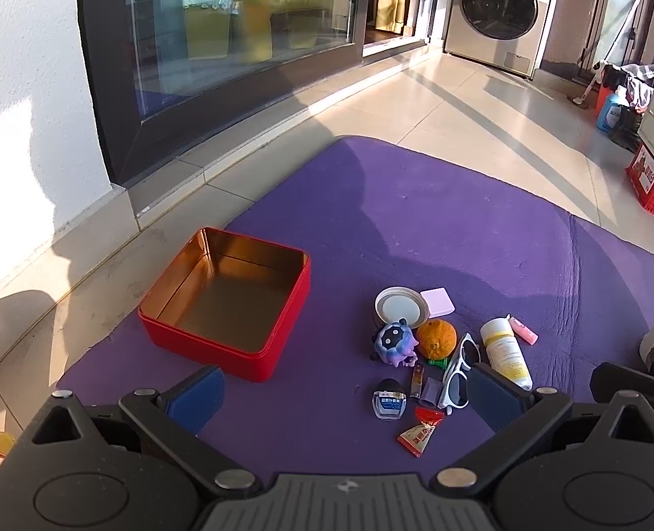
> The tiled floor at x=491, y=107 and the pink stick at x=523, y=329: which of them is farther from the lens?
the tiled floor
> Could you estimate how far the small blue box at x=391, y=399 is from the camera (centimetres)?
around 41.5 cm
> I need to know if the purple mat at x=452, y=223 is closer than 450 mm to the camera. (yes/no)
no
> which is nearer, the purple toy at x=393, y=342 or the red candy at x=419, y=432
the red candy
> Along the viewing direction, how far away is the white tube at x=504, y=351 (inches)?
around 17.3 in
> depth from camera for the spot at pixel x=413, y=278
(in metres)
around 0.581 m
